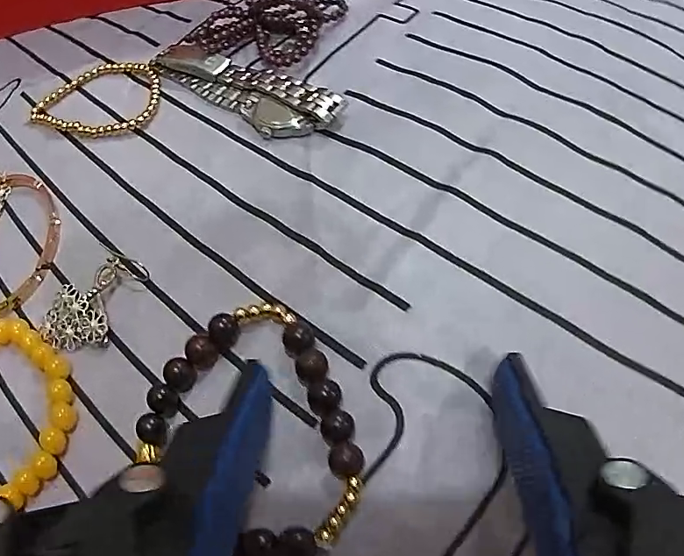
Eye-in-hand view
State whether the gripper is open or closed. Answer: The gripper is open, with a wide gap between its two fingers.
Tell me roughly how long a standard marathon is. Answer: A standard marathon is about 42.2 kilometres long.
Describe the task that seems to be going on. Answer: The gripper seems to be reaching to pick up or sort jewellery laid out on a striped cloth.
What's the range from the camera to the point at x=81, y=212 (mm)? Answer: 170
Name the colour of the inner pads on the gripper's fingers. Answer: The inner pads are blue.
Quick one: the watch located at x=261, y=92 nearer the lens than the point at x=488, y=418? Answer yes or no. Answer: no
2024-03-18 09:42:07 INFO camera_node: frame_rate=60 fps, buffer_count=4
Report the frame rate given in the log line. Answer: 60 fps
